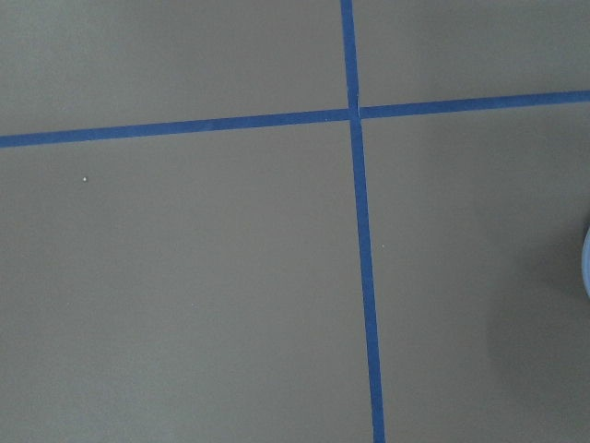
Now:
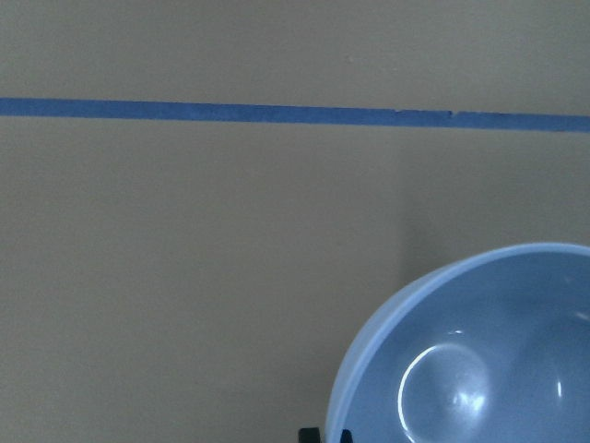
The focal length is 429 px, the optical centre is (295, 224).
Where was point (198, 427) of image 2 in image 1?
[523, 304]
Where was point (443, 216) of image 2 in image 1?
out of view
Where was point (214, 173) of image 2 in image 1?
[522, 141]
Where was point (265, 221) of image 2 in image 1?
[557, 170]
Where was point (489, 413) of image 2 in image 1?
out of view
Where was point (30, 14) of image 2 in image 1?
[394, 46]
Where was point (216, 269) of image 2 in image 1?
[527, 204]
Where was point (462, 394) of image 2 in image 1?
out of view
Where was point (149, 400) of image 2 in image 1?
[491, 289]
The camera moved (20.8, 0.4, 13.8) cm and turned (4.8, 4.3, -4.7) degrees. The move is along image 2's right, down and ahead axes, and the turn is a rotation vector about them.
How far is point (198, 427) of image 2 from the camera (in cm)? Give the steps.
Same point in image 1: (523, 304)
Lens distortion: small
Corrected for the turn = (523, 304) rotated by (-4.8, -4.3, 4.7) degrees = (479, 355)
Disparity in x = 479 - 198 = 281 px
Pixels from centre = 479 - 295 = 184 px
Depth = (focal length × move right - pixels from centre × move ahead) / disparity = (429 × 20.8 - 184 × 13.8) / 281 = (8923.2 - 2539.2) / 281 = 6384 / 281 = 22.7 cm
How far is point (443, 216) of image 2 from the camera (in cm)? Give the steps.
Same point in image 1: out of view, so can't triangulate
Depth by eye ≈ 24.1 cm
